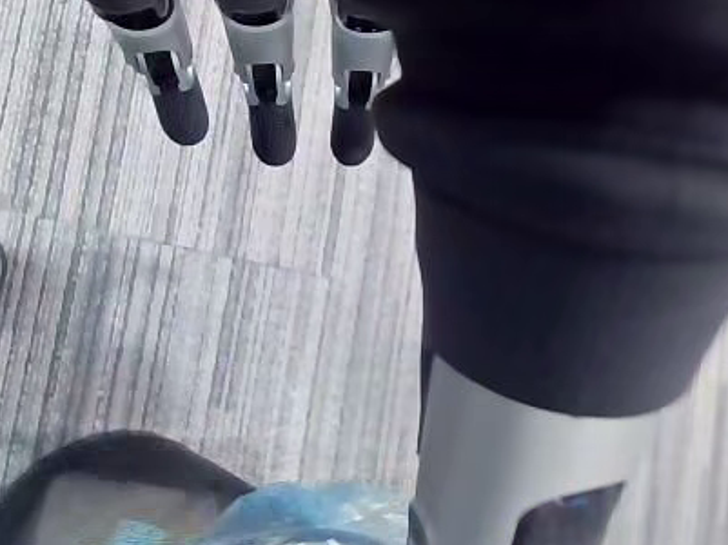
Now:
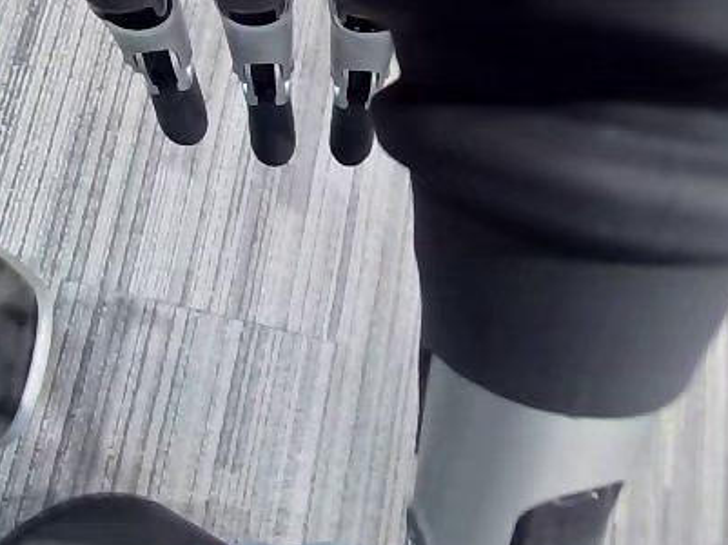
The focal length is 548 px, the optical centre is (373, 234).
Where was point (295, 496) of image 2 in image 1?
[291, 432]
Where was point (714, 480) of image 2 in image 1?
[706, 408]
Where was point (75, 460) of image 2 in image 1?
[64, 402]
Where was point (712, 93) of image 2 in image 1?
on the gripper
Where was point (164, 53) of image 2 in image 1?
on the gripper
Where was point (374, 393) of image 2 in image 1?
[371, 329]
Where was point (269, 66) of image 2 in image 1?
on the gripper
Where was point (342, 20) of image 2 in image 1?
on the gripper
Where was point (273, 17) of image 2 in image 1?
on the gripper
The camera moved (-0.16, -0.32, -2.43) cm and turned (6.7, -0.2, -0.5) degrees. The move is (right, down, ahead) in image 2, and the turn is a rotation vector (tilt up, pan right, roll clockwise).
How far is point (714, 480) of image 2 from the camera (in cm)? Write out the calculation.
Match in image 1: (706, 408)
Lens distortion: small
With the camera's turn undone = (706, 408) rotated by (-6.7, 0.2, 0.5) degrees = (722, 485)
Disparity in x = 722 - 714 = 8 px, too small to triangulate
Depth ≈ 85.6 cm
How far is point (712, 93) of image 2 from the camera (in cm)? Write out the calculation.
Match in image 1: it moves with the camera, so can't triangulate
Depth ≈ 5.4 cm
